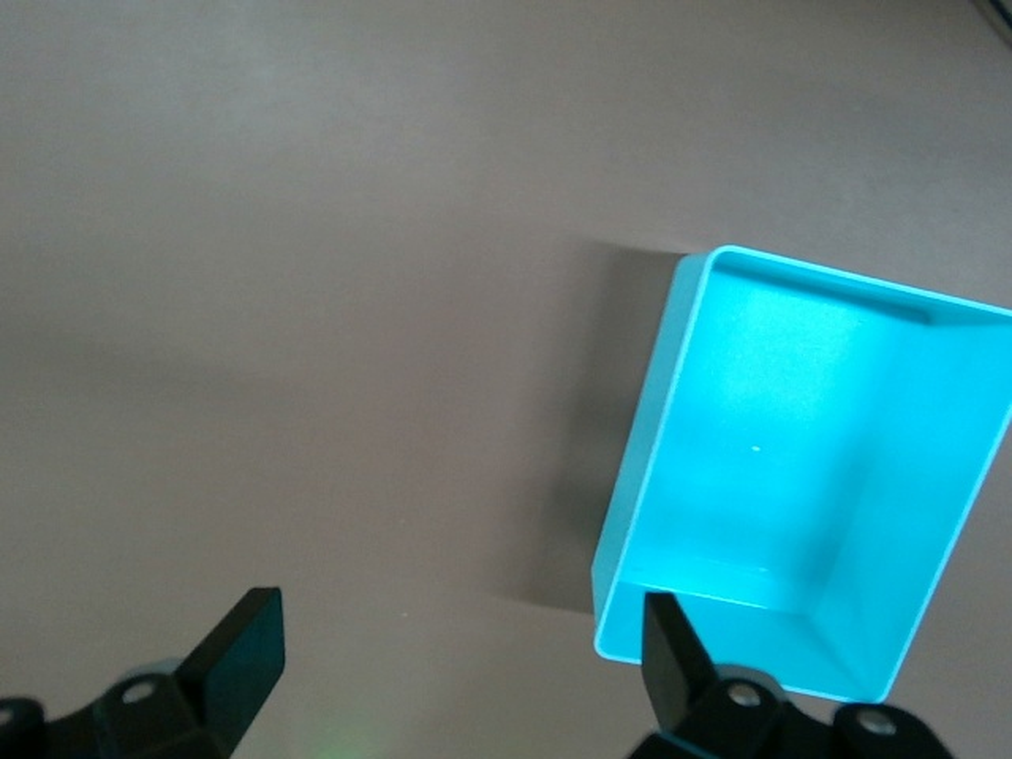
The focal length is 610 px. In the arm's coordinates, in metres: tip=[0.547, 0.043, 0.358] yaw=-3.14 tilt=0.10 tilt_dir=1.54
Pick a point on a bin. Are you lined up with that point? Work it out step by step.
Bin: at (644, 457)
Spot straight below the gripper: (493, 360)
Offset right in the image ≈ 0.112 m
Offset up in the image ≈ -0.060 m
Image right, in the arm's axes = (cos(yaw), sin(yaw)) = (cos(-3.14), sin(-3.14)) = (-1.000, -0.002)
Image up, in the arm's axes = (-sin(yaw), cos(yaw)) = (0.002, -1.000)
Move = offset right × image right + offset up × image up = 0.112 × (-1.000, -0.002) + (-0.060) × (0.002, -1.000) = (-0.112, 0.060) m
Goal = tip + move = (0.547, 0.043) + (-0.112, 0.060) = (0.435, 0.103) m
Length of the move = √((-0.112)² + 0.060²) = 0.127 m
Lined up (within 0.02 m)? 0.127 ≥ 0.02, so no
